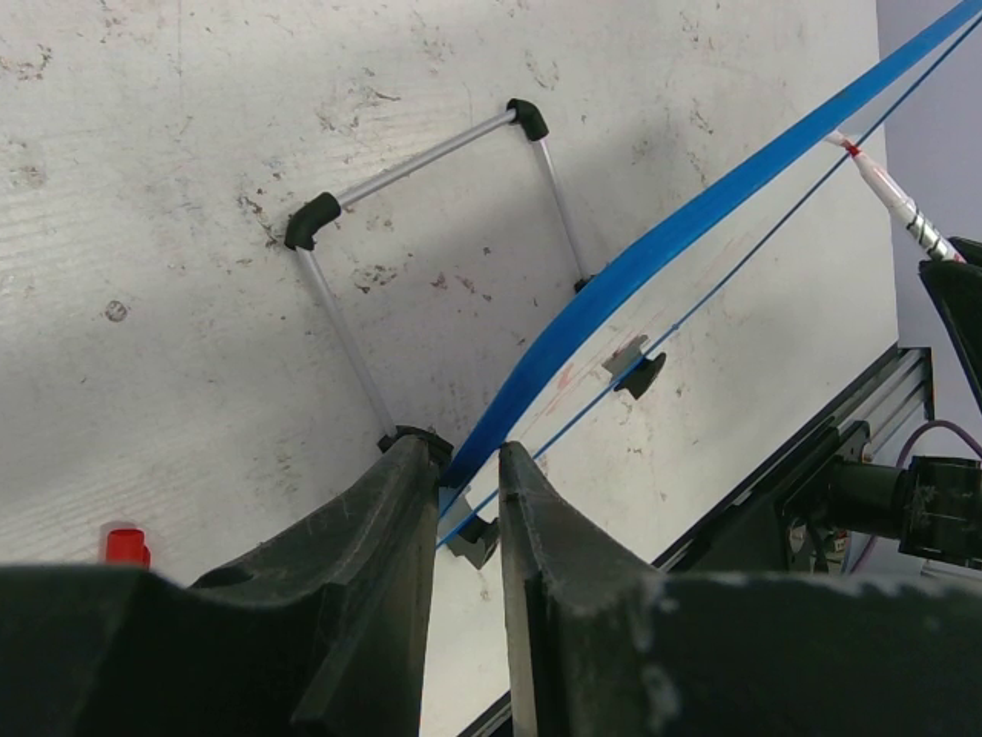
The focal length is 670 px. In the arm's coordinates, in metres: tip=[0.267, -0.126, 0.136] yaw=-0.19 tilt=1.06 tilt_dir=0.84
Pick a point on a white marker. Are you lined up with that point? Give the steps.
White marker: at (898, 200)
Where the gripper would land, going straight down: (237, 412)
Error right in the picture: about 0.230 m
Error up in the picture: about 0.090 m
Picture right, in the arm's axes = (cos(yaw), sin(yaw)) = (cos(-0.19), sin(-0.19)) = (0.982, -0.189)
Picture up, in the arm's axes = (-sin(yaw), cos(yaw)) = (0.189, 0.982)
Move = error right * picture right + error up * picture up = 0.230 * (0.982, -0.189) + 0.090 * (0.189, 0.982) = (0.243, 0.045) m
Goal = tip + move = (0.267, -0.126) + (0.243, 0.045) = (0.510, -0.081) m
Distance to move = sqrt(0.243^2 + 0.045^2) = 0.247 m
Lined up (within 0.02 m)? 0.247 >= 0.02, so no
